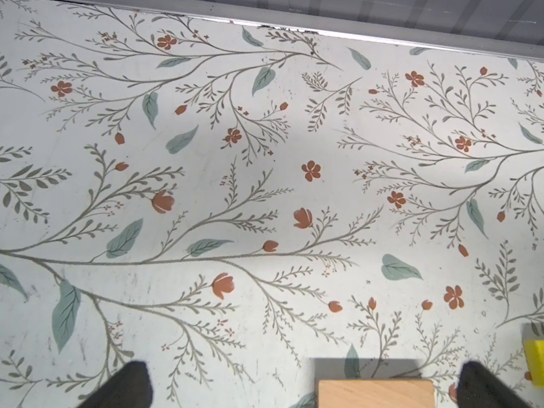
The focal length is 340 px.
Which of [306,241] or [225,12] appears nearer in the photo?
[306,241]

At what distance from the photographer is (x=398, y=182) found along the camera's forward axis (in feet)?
0.912

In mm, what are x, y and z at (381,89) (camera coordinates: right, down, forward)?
(105, -103, 309)

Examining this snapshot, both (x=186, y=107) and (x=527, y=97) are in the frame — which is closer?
(x=186, y=107)

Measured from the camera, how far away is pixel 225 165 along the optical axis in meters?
0.274

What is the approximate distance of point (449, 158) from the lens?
0.946ft

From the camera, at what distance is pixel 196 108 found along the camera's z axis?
0.952 feet

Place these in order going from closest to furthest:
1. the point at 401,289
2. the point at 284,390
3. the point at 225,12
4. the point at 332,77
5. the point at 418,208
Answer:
the point at 284,390
the point at 401,289
the point at 418,208
the point at 332,77
the point at 225,12

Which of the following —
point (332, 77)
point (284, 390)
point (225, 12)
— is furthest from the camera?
point (225, 12)

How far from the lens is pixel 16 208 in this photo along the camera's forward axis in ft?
0.834

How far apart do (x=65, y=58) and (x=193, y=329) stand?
24.0cm

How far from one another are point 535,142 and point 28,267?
429mm

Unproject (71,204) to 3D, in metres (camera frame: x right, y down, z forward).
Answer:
(-0.143, 0.000, 0.257)

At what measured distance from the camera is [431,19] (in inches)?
14.13

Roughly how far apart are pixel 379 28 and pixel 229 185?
24.3cm

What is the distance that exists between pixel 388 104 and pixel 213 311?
22.5 cm

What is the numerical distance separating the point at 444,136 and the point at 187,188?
231 millimetres

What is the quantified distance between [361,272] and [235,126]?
151mm

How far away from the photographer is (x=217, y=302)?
0.239m

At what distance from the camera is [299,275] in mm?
248

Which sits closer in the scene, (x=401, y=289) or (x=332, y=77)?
(x=401, y=289)

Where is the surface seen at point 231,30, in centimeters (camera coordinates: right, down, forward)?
(-3.8, -15.6, 32.1)

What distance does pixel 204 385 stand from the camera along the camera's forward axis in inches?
8.75
